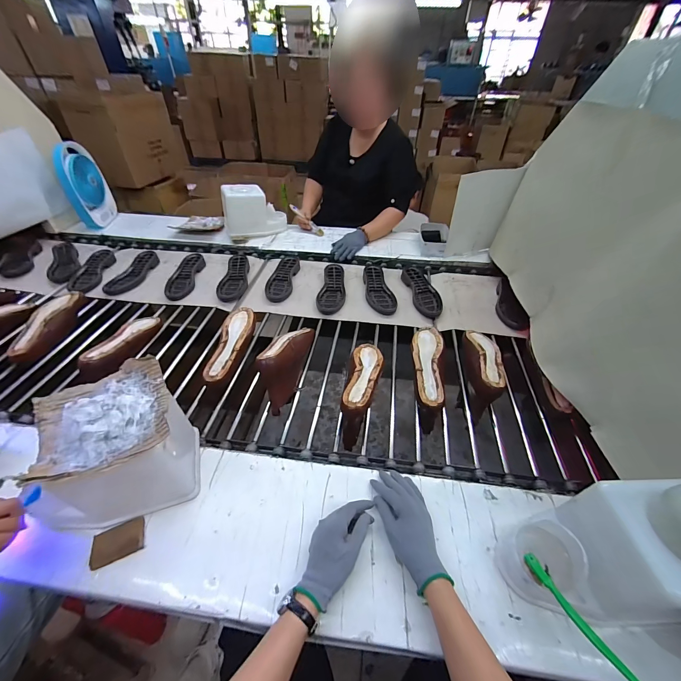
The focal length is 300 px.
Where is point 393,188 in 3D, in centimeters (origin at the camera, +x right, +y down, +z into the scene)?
(21.8, -62.6, 123.8)

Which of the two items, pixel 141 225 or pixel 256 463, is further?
pixel 141 225

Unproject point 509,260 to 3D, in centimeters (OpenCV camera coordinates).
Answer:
(55.4, -26.2, 98.7)

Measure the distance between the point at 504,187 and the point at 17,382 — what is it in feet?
5.15

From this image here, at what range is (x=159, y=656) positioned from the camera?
923mm

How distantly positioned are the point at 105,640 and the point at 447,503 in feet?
3.86

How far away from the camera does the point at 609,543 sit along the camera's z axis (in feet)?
1.29

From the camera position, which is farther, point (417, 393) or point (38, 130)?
point (38, 130)

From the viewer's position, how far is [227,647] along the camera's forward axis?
0.50 m

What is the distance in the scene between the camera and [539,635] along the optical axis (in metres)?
0.41

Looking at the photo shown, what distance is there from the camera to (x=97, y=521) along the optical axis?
506 mm

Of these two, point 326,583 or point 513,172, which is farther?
point 513,172

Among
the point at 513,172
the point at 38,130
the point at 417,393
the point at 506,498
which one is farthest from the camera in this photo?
the point at 38,130

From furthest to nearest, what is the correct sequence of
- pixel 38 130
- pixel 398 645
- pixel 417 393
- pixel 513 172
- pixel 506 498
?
pixel 38 130, pixel 513 172, pixel 417 393, pixel 506 498, pixel 398 645

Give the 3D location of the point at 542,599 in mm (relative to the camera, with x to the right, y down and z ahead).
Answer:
(289, 371, 431)

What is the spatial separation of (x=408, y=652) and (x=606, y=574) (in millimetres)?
280

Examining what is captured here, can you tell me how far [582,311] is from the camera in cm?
67.6

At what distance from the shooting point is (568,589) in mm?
433

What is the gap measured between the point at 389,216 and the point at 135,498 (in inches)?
47.92

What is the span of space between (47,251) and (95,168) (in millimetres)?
438

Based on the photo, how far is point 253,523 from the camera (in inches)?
19.93

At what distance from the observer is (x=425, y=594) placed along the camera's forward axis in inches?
16.47

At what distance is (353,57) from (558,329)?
123.0 centimetres
